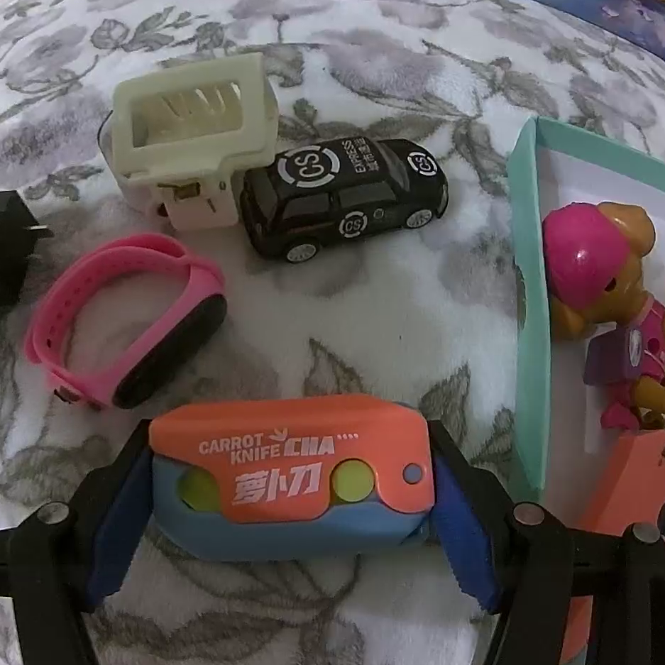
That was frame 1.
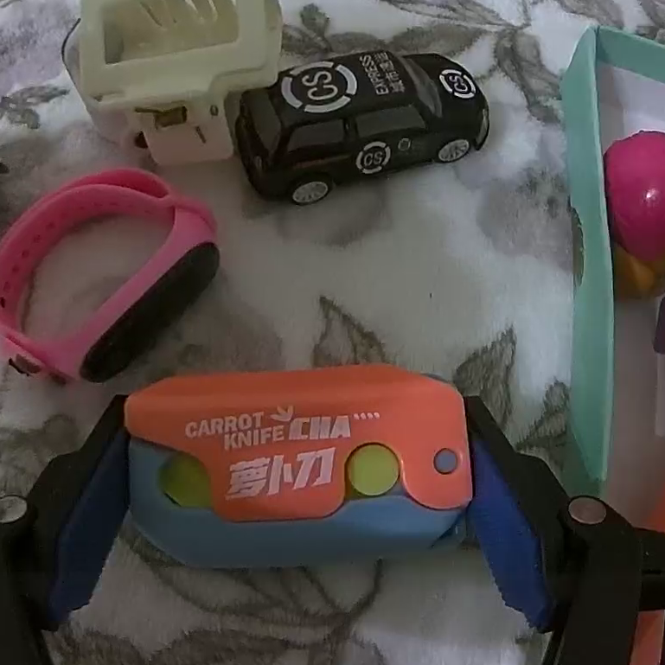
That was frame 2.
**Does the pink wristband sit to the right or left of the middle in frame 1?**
left

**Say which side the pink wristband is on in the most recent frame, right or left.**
left

